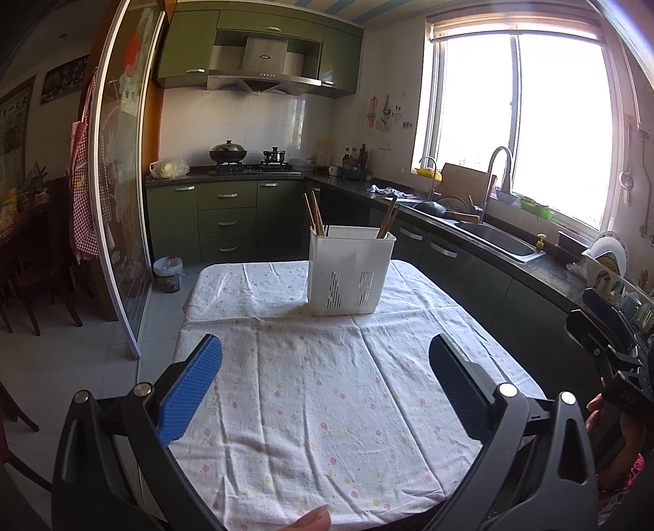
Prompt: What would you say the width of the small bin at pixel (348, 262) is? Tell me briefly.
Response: That'd be about 0.141 meters.

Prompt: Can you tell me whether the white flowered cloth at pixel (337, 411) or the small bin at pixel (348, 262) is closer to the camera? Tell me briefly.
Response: The white flowered cloth is nearer.

